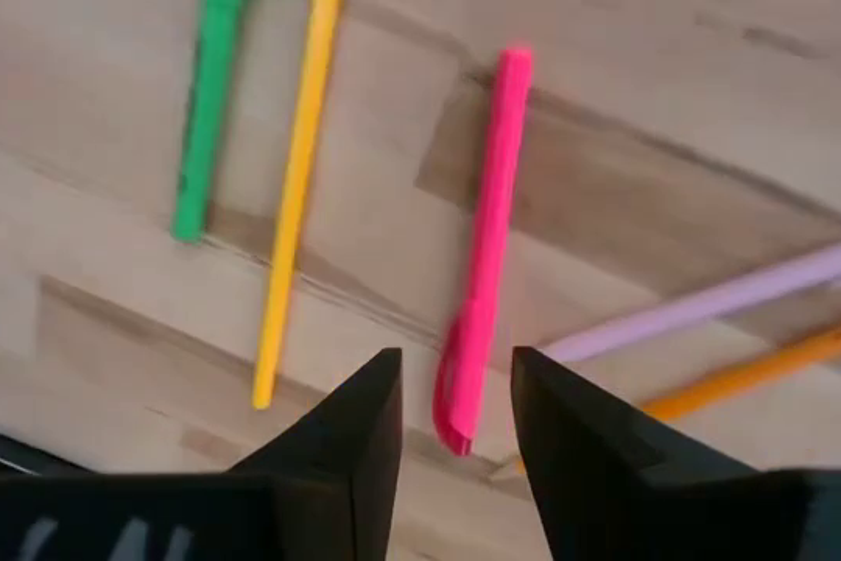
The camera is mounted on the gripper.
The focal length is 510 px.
Seen from the wrist camera, the lilac pen near x=749, y=289 is offset from the fingertips by 0.09 m to the right.
From the end effector fingertips to the orange pencil near x=782, y=362 it is 0.12 m.
From the fingertips, the nearer of the yellow pencil near x=296, y=203 and the pink pen near x=483, y=234 is the pink pen.
Centering the tool tip on the green marker near x=203, y=127 calls for a sideways translation of 0.08 m to the left.
The approach depth from the fingertips to the green marker near x=203, y=127 is about 0.06 m.
